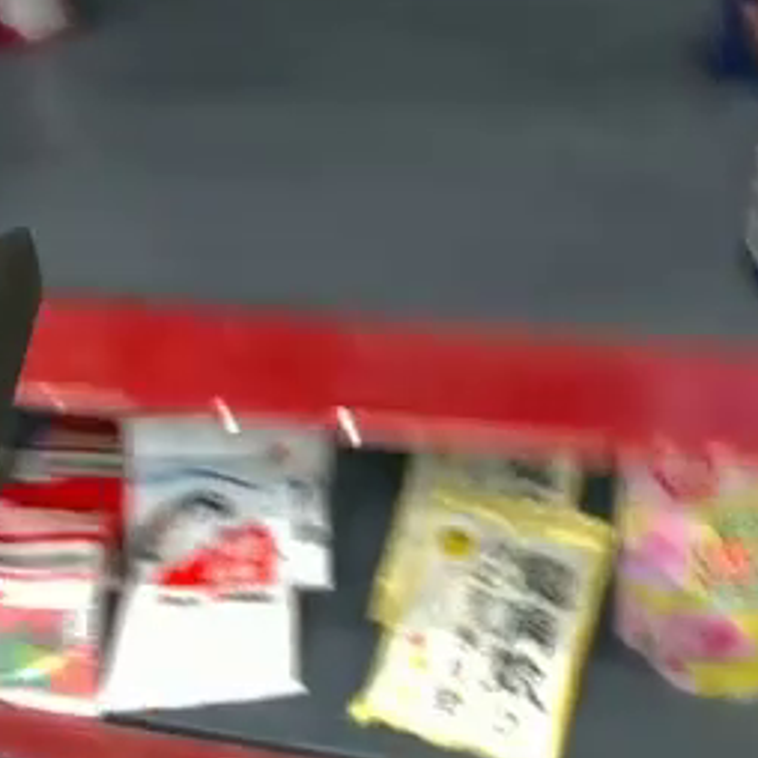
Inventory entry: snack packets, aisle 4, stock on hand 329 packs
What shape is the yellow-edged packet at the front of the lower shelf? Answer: Roughly rectangular
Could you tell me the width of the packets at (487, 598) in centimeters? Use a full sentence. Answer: The estimated width of the packets at (487, 598) is 12.3cm.
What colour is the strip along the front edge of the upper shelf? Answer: Red
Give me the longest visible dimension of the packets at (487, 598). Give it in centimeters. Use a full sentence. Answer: The real-world length of the packets at (487, 598) comes to approximately 18.4cm.
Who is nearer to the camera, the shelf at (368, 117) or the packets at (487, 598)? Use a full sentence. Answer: From the camera's viewpoint, the closer of the shelf at (368, 117) and the packets at (487, 598) is the shelf.
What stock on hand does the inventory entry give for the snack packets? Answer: 329 packs
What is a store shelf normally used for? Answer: It is used to hold and display goods.
